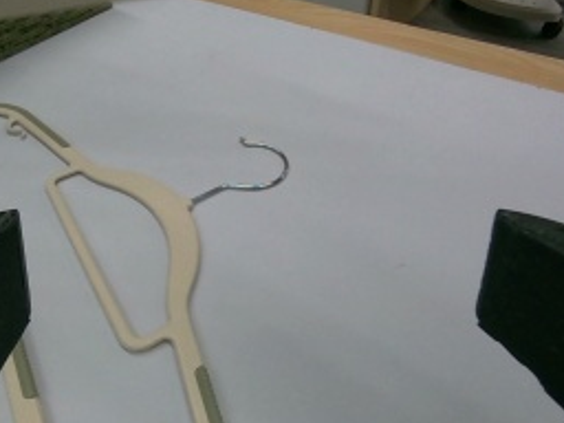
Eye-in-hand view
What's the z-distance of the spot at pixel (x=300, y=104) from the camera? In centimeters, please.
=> 37.8
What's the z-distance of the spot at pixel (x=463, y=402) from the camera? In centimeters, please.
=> 22.0
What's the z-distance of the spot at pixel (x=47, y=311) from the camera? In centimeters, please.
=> 23.9
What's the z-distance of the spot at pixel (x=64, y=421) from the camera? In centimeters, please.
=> 20.1
